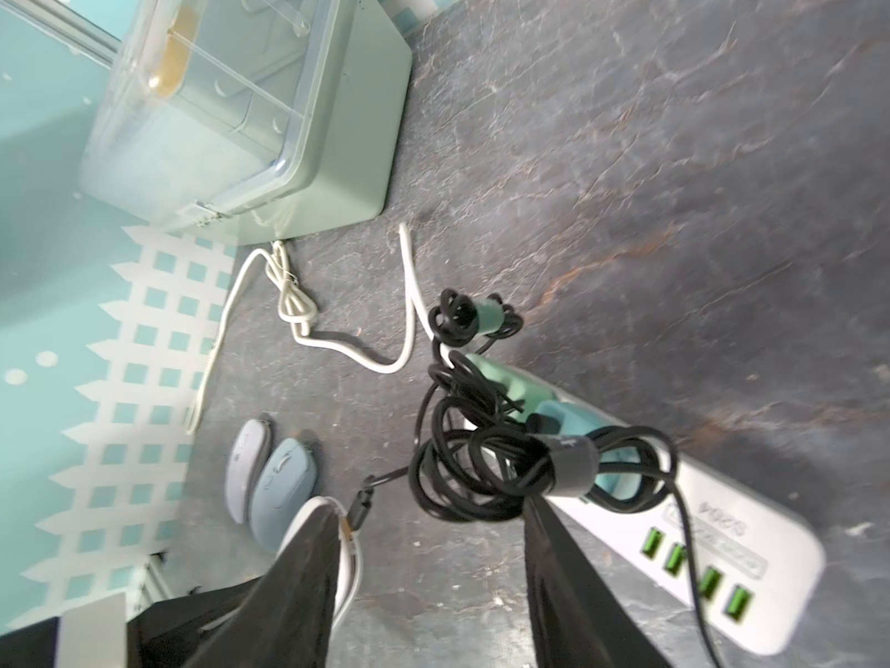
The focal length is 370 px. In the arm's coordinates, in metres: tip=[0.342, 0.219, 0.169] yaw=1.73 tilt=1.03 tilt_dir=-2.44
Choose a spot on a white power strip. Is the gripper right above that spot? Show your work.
White power strip: pixel (756, 541)
Spot straight below the gripper: (470, 529)
Gap right in the picture ~ 0.061 m
Gap up in the picture ~ -0.008 m
Picture right, in the arm's axes = (cos(yaw), sin(yaw)) = (cos(1.73), sin(1.73)) = (-0.159, 0.987)
Picture up, in the arm's axes = (-sin(yaw), cos(yaw)) = (-0.987, -0.159)
Move = gap right * picture right + gap up * picture up = 0.061 * (-0.159, 0.987) + (-0.008) * (-0.987, -0.159) = (-0.002, 0.061) m
Goal = tip + move = (0.342, 0.219) + (-0.002, 0.061) = (0.340, 0.280) m
Distance to move = sqrt((-0.002)**2 + 0.061**2) = 0.061 m
Lined up (within 0.02 m)? 0.061 >= 0.02, so no
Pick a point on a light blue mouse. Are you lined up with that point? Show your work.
Light blue mouse: pixel (288, 474)
Spot straight below the gripper: (470, 529)
Gap right in the picture ~ -0.291 m
Gap up in the picture ~ 0.011 m
Picture right, in the arm's axes = (cos(yaw), sin(yaw)) = (cos(1.73), sin(1.73)) = (-0.159, 0.987)
Picture up, in the arm's axes = (-sin(yaw), cos(yaw)) = (-0.987, -0.159)
Move = gap right * picture right + gap up * picture up = -0.291 * (-0.159, 0.987) + 0.011 * (-0.987, -0.159) = (0.035, -0.289) m
Goal = tip + move = (0.342, 0.219) + (0.035, -0.289) = (0.377, -0.070) m
Distance to move = sqrt(0.035**2 + (-0.289)**2) = 0.291 m
Lined up (within 0.02 m)? 0.291 >= 0.02, so no
